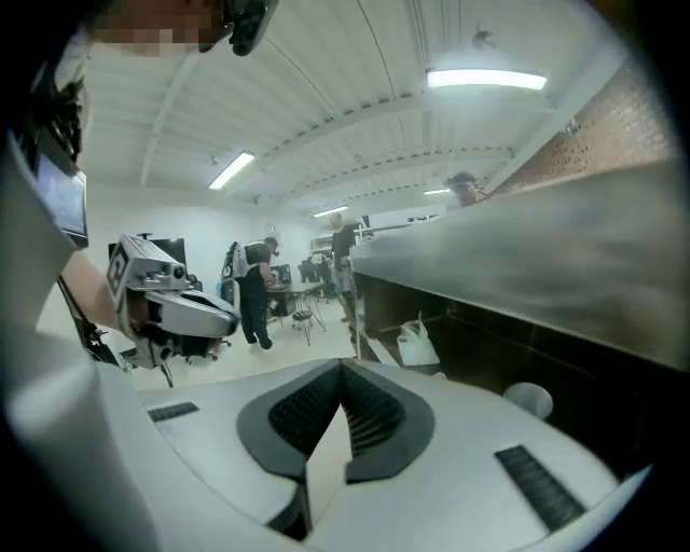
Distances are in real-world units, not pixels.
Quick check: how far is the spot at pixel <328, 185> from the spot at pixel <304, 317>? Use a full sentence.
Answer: The straight-line distance between the spot at pixel <328, 185> and the spot at pixel <304, 317> is 2.77 m.
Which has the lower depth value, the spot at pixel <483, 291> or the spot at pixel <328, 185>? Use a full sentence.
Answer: Between the spot at pixel <328, 185> and the spot at pixel <483, 291>, the nearer to the camera turns out to be the spot at pixel <483, 291>.
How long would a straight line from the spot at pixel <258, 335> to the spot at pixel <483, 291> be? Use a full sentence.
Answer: Taking depth into account, the spot at pixel <258, 335> and the spot at pixel <483, 291> are 2.16 m apart.
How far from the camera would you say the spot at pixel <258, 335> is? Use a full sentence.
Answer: The distance between the camera and the spot at pixel <258, 335> comes out to 1.78 m.
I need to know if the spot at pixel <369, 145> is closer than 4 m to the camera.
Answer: yes
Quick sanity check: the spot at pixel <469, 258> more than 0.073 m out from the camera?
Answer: yes
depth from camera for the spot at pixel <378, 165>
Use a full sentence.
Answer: From the viewpoint of this photo, the spot at pixel <378, 165> is 2.76 m away.
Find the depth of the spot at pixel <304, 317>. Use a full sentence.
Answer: Relative to the camera, the spot at pixel <304, 317> sits at a depth of 2.50 m.
